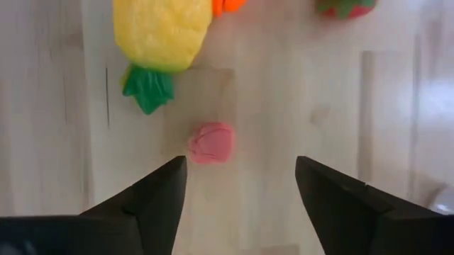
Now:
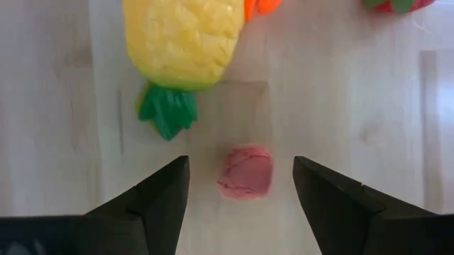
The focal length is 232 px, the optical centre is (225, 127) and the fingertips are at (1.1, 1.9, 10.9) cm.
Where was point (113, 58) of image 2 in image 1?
[101, 43]
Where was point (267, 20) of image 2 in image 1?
[234, 18]
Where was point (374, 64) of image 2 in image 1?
[324, 60]
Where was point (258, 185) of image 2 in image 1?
[220, 152]
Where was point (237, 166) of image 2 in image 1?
[204, 136]
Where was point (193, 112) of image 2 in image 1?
[170, 91]
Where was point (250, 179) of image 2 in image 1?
[214, 147]
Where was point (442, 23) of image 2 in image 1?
[380, 28]
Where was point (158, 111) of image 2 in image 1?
[140, 89]
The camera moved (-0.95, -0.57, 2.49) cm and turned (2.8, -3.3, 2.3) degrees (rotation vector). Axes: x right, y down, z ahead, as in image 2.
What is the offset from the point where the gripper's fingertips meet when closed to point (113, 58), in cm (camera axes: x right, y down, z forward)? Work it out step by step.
Match in image 1: (101, 43)
Lens distortion: small
Corrected for the turn = (101, 43) rotated by (-2.8, 3.3, -2.3) degrees = (117, 62)
Parallax in x = 117 - 113 = 4 px, too small to triangulate
Depth ≈ 11.6 cm
Right of the camera = (x - centre x) * depth / focal length = (113 - 225) * 11.6 / 232 = -5.6 cm
Down from the camera = (y - centre y) * depth / focal length = (58 - 127) * 11.6 / 232 = -3.4 cm
Offset = (right, down, depth) - fingertips = (-5.6, -3.4, 11.6) - (1.1, 1.9, 10.9) = (-6.7, -5.3, 0.7) cm
Is that point where the fingertips would close? no
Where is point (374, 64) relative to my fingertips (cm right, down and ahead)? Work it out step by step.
Match in image 1: (324, 60)
Lens distortion: small
Corrected for the turn = (324, 60) rotated by (-2.8, 3.3, -2.3) degrees = (336, 66)
Parallax in x = 336 - 374 = -38 px
Pixels from centre = 336 - 225 = 111 px
Depth = (focal length * move right - pixels from centre * move ahead) / parallax = (232 * (-0.95) - 111 * 2.49) / (-38) = (-220.4 - 276.39) / (-38) = -496.79 / (-38) = 13.1 cm
Right of the camera = (x - centre x) * depth / focal length = (374 - 225) * 13.1 / 232 = 8.4 cm
Down from the camera = (y - centre y) * depth / focal length = (64 - 127) * 13.1 / 232 = -3.6 cm
Offset = (right, down, depth) - fingertips = (8.4, -3.6, 13.1) - (1.1, 1.9, 10.9) = (7.3, -5.5, 2.2) cm
Is that point where the fingertips would close? no
